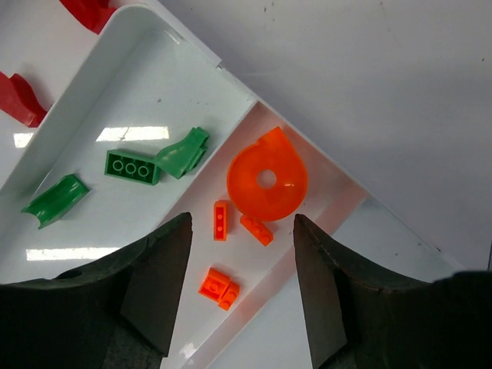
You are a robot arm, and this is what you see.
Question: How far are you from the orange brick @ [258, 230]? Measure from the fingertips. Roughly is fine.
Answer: ~5 centimetres

